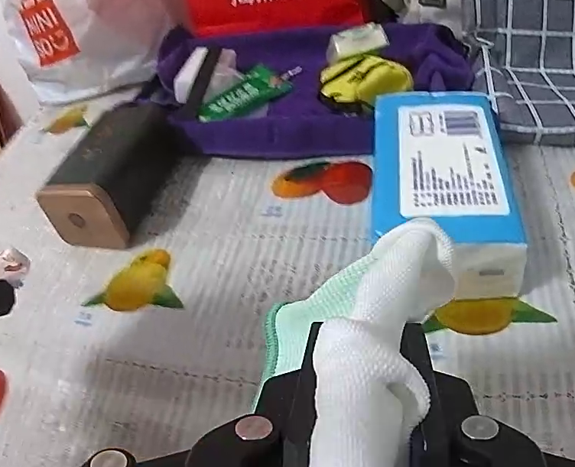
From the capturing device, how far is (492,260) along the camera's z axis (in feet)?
0.811

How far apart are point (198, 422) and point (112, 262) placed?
167mm

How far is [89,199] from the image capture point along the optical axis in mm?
346

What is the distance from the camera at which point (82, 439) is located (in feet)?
0.868

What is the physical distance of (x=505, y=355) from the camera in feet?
0.805

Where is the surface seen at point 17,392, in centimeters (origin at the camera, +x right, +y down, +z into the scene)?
(-20.6, 11.7, 29.8)

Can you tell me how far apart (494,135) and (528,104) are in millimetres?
108

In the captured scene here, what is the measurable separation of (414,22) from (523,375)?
0.429 metres

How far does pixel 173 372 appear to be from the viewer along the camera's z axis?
0.288 m

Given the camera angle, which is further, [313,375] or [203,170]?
[203,170]

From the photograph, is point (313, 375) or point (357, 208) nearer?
point (313, 375)

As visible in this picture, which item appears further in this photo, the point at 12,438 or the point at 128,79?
the point at 128,79

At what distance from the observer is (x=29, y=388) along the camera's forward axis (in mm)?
299

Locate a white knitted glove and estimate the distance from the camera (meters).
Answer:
[369, 385], 0.083 meters

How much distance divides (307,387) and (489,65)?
0.410 m

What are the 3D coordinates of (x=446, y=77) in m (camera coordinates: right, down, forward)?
(0.146, -0.147, 0.409)

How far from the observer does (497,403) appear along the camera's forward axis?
227mm

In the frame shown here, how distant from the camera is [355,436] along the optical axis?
0.246ft
